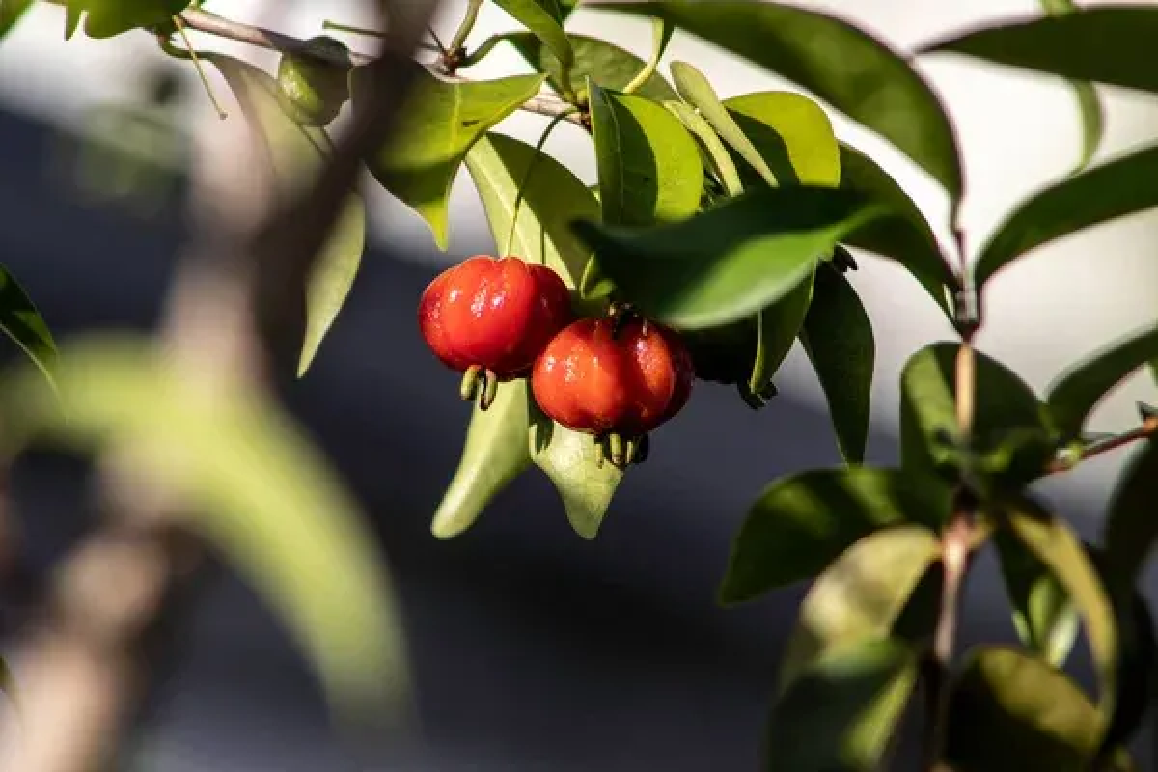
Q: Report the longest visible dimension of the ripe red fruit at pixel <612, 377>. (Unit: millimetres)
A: It's 23 mm long.
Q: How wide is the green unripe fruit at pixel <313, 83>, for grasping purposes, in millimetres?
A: About 10 mm across.
